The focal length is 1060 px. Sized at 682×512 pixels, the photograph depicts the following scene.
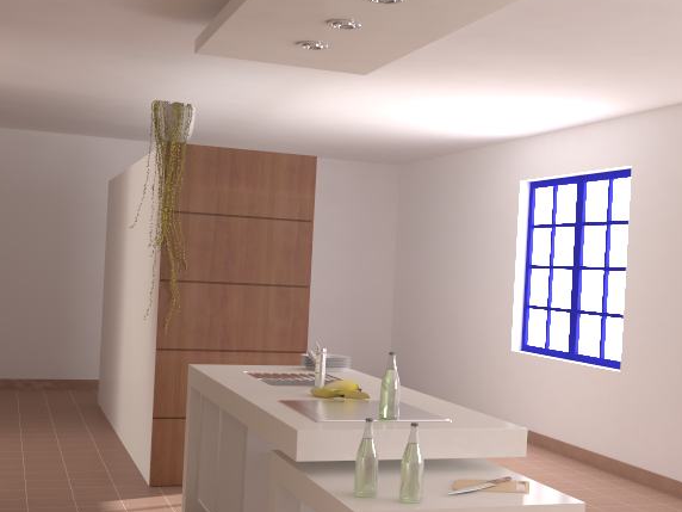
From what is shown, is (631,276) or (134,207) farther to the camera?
(134,207)

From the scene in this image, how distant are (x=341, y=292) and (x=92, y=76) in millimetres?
4859

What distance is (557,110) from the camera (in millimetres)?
7258

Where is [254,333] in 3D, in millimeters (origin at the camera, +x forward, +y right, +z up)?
(6416, -513, -466)

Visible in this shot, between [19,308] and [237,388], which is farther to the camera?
[19,308]

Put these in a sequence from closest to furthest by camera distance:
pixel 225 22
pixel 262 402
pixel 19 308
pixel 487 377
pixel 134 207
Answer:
1. pixel 262 402
2. pixel 225 22
3. pixel 134 207
4. pixel 487 377
5. pixel 19 308

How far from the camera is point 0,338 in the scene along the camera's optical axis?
10520 millimetres

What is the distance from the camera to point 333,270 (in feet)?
37.7

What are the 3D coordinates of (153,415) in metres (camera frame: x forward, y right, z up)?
(6.25, -1.08, -0.93)

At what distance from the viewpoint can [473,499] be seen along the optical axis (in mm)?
3143

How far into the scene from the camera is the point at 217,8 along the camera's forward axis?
5.05 metres

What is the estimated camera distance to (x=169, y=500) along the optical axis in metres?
5.89

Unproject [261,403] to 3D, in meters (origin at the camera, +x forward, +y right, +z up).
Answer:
(3.99, -0.29, -0.55)

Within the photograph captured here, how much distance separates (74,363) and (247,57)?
6044 millimetres

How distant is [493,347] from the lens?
9158mm

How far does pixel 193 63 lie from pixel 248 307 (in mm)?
1491

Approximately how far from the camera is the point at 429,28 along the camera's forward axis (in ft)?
14.8

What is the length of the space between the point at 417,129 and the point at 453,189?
162 centimetres

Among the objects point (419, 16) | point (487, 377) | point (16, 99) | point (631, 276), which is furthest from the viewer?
point (487, 377)

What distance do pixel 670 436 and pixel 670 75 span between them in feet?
7.55

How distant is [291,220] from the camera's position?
21.3 ft

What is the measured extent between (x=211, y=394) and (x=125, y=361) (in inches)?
122
